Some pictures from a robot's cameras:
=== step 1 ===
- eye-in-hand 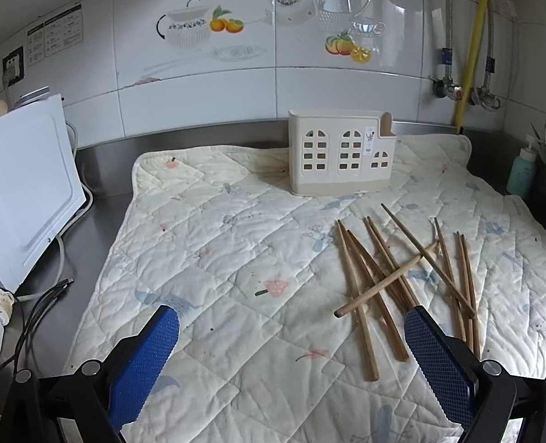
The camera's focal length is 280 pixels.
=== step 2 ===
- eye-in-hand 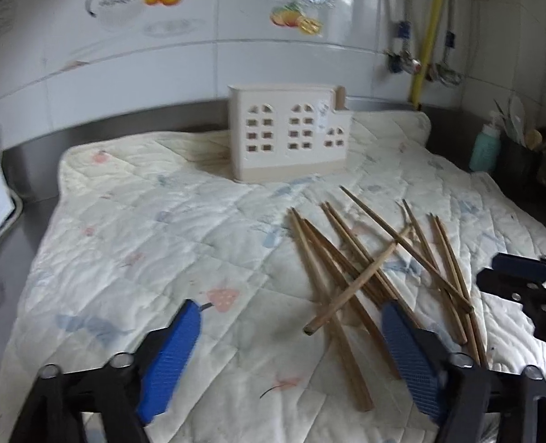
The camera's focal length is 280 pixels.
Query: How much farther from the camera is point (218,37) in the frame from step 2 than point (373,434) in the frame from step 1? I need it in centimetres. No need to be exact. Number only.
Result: 25
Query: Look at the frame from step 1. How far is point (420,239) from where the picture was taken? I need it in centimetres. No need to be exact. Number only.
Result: 36
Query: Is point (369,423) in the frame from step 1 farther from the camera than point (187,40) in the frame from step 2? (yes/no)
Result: No.
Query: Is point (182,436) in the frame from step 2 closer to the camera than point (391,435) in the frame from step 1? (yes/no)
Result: Yes.
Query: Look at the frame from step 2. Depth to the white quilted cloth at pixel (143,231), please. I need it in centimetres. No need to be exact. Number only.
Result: 31
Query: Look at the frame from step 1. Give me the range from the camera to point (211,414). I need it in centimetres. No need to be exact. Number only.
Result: 18
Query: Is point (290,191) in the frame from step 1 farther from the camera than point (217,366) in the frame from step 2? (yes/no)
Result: Yes.
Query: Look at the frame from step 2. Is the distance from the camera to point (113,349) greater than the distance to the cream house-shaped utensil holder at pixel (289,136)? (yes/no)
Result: No.
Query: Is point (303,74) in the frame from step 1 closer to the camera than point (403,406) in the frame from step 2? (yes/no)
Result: No.
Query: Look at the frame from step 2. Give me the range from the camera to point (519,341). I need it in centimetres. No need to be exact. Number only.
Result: 16
